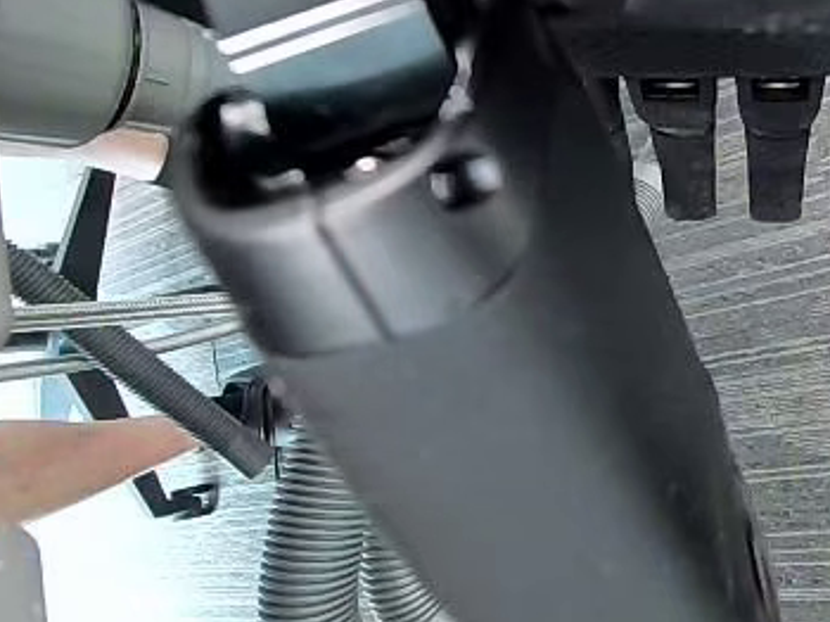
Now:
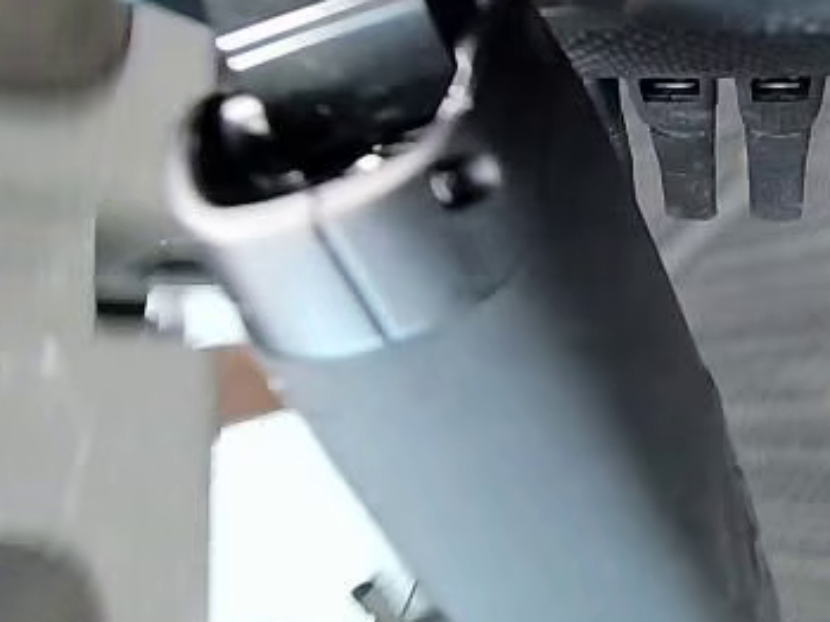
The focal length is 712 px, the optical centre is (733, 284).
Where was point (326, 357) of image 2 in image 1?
on the gripper
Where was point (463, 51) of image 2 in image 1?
on the gripper
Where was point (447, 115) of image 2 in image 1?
on the gripper
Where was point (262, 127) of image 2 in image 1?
on the gripper
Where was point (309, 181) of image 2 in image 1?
on the gripper
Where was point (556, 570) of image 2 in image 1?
moved
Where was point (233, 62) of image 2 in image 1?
on the gripper
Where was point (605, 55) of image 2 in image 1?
on the gripper
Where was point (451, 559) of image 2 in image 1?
on the gripper
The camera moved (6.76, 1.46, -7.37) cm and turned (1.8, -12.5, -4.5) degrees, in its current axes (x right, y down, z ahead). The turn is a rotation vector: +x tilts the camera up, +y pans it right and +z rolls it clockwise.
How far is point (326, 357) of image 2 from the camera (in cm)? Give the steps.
Match in image 1: it moves with the camera, so can't triangulate
Depth by eye: about 5.0 cm
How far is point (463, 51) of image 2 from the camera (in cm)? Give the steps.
Match in image 1: it moves with the camera, so can't triangulate
Depth by eye: about 4.9 cm
